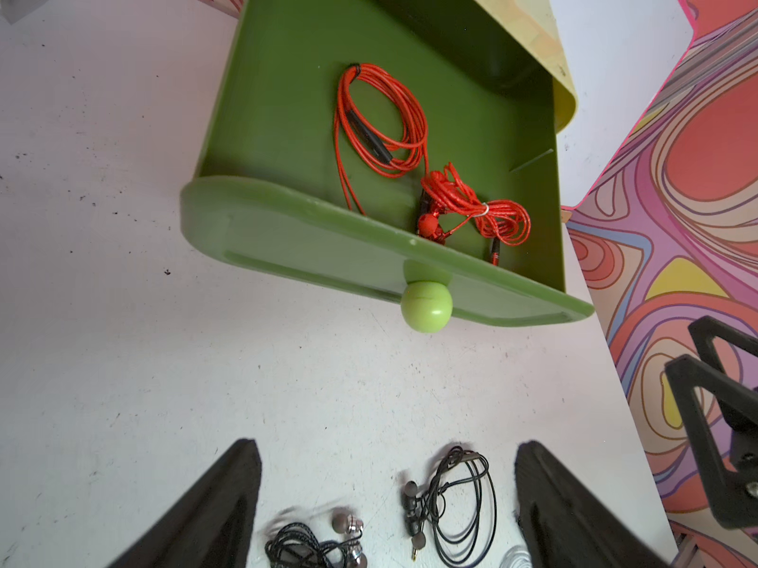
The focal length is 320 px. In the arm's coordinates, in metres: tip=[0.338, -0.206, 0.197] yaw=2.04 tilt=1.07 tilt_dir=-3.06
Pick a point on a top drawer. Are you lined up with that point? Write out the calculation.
Top drawer: pixel (333, 245)
Where the gripper would land if lowered vertically: (252, 456)
Error right in the image ≈ -0.027 m (measured parallel to the ground, though from here the point appears right of the landing spot)
Error up in the image ≈ 0.059 m
Image right, in the arm's axes = (cos(yaw), sin(yaw)) = (cos(2.04), sin(2.04)) = (-0.452, 0.892)
Image up, in the arm's axes = (-sin(yaw), cos(yaw)) = (-0.892, -0.452)
Move = error right · image right + error up · image up = -0.027 · (-0.452, 0.892) + 0.059 · (-0.892, -0.452) = (-0.040, -0.051) m
Goal = tip + move = (0.338, -0.206) + (-0.040, -0.051) = (0.298, -0.257) m
Length of the move = √((-0.040)² + (-0.051)²) = 0.065 m
Lined up (within 0.02 m)? 0.065 ≥ 0.02, so no
